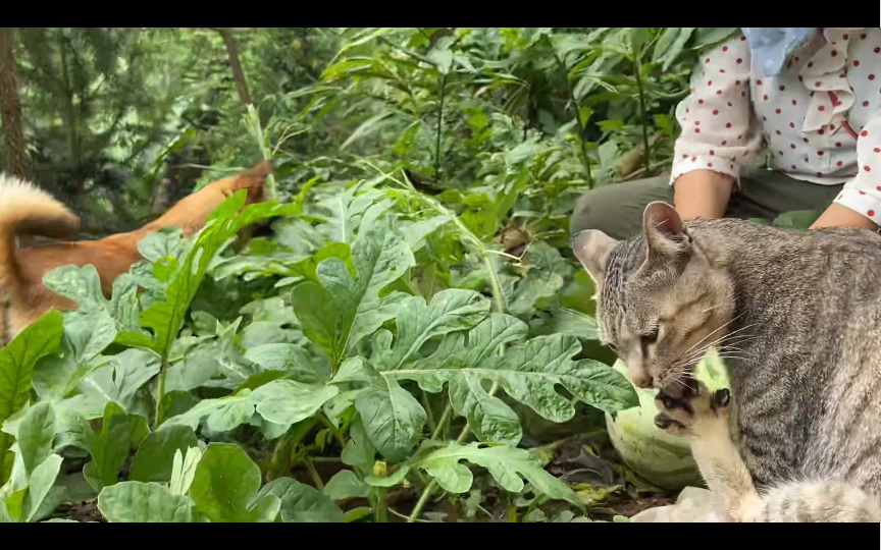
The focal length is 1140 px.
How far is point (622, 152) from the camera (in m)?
3.14
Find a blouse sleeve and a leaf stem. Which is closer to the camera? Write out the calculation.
Blouse sleeve: at (719, 114), depth ≈ 259.2 cm
Leaf stem: at (578, 123), depth ≈ 326.6 cm
Depths: 259.2 < 326.6
Closer to the camera: blouse sleeve
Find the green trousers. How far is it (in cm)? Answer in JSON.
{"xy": [743, 204], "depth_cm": 249.2}
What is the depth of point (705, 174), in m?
2.54
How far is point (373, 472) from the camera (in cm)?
203.3
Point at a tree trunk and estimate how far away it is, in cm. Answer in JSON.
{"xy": [236, 65], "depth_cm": 360.4}
